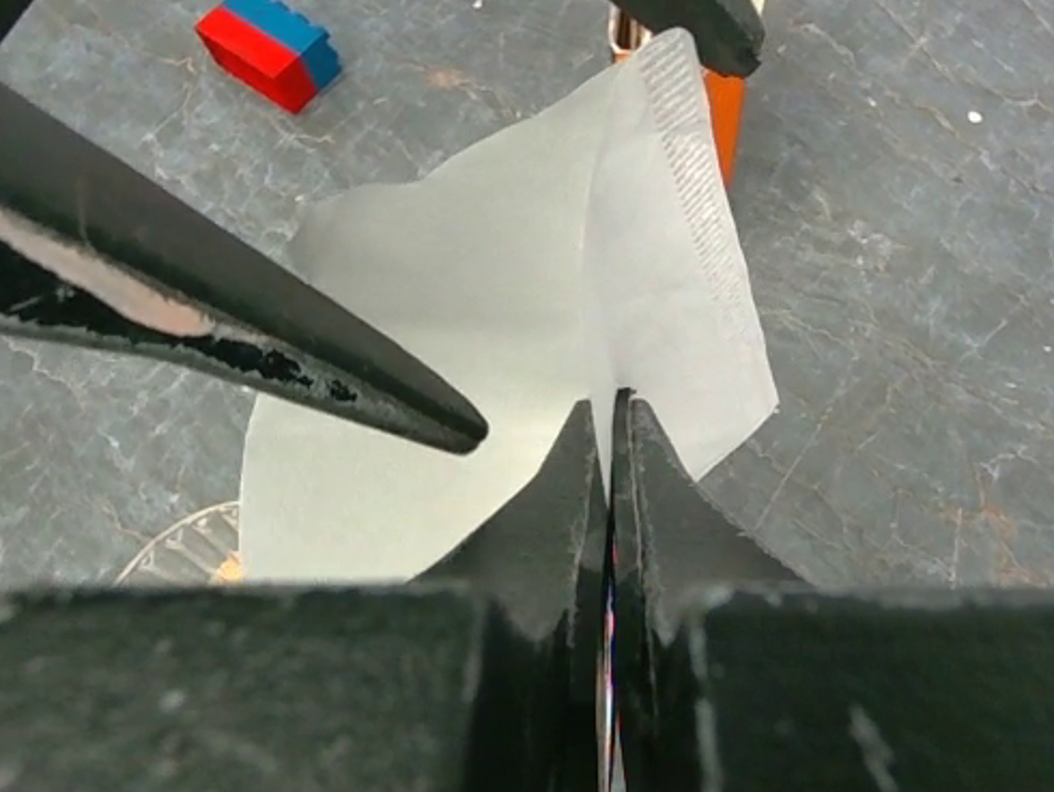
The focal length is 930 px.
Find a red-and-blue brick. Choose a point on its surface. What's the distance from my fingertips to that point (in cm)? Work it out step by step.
Where the fingertips would meet: pixel (613, 417), depth ~ 15.0 cm
Red-and-blue brick: pixel (269, 46), depth ~ 49.4 cm
Ahead = object depth - fingertip depth = 49.4 - 15.0 = 34.4 cm
Right of the fingertips ~ -18.7 cm
Down from the fingertips ~ -15.9 cm
Total distance = sqrt(ahead**2 + right**2 + down**2) = sqrt(34.4**2 + (-18.7)**2 + (-15.9)**2) = 42.3 cm
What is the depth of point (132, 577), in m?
0.408
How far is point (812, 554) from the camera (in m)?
0.404
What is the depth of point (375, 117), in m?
0.511
